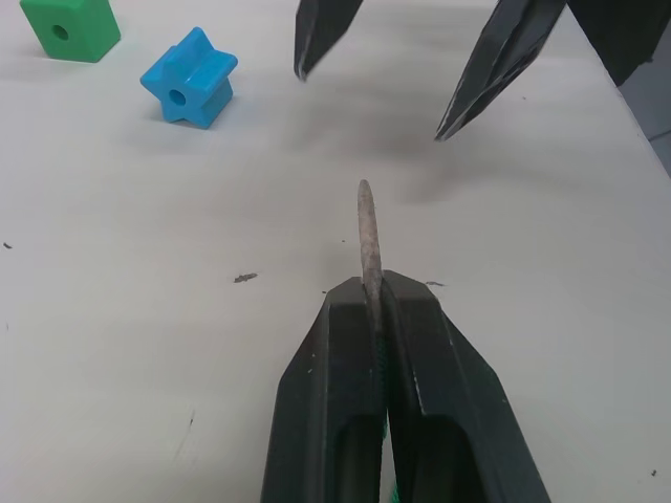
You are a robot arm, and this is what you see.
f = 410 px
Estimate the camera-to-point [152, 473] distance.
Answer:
9.8 centimeters
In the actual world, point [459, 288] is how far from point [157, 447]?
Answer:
9.7 centimeters
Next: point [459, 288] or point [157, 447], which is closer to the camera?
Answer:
Point [157, 447]
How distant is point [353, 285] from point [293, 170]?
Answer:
9.2 centimeters
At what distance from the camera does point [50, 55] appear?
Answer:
22.3 centimeters
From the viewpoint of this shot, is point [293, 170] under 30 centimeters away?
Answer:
Yep
